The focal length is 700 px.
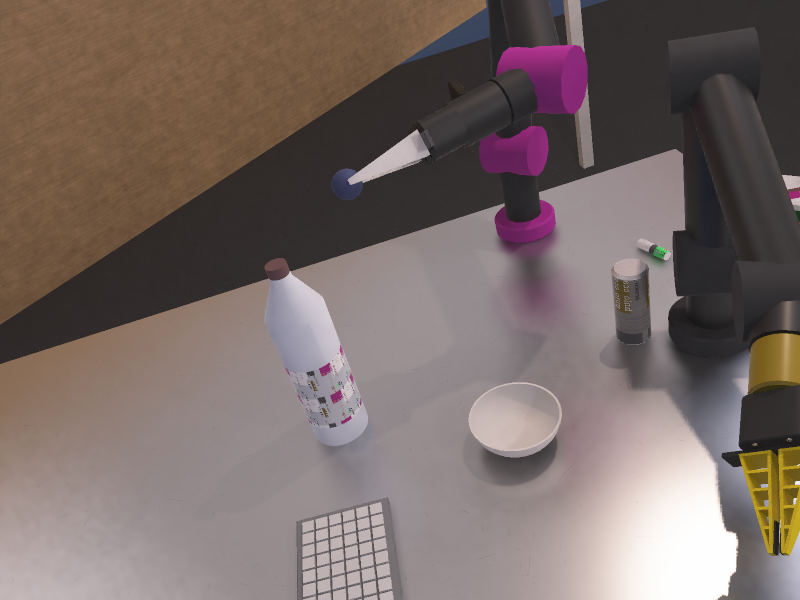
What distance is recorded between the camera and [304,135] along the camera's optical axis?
14.961 ft

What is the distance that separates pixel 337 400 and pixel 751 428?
549 mm

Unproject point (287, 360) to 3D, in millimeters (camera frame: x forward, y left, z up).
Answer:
(977, 158, -85)

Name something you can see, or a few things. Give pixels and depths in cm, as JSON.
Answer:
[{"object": "ball", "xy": [345, 186], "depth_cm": 93.9}, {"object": "bowl", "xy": [515, 419], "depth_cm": 101.9}]

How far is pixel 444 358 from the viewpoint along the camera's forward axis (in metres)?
1.171

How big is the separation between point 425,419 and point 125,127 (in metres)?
3.273

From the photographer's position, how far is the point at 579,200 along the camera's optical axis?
4.823 feet

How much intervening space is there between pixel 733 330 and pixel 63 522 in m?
1.053

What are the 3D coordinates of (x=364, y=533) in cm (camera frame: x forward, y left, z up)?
(90.7, 4.6, -30.4)

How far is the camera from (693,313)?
1031 mm

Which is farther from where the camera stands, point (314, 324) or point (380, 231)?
point (380, 231)

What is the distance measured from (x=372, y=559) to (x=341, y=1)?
14.819 feet

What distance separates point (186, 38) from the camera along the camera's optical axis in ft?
12.819

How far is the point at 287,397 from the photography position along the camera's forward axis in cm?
118.7

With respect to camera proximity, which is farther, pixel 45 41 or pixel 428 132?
pixel 45 41

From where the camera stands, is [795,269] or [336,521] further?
[336,521]

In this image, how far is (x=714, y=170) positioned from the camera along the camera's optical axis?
2.811 feet

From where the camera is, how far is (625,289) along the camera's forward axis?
1024mm
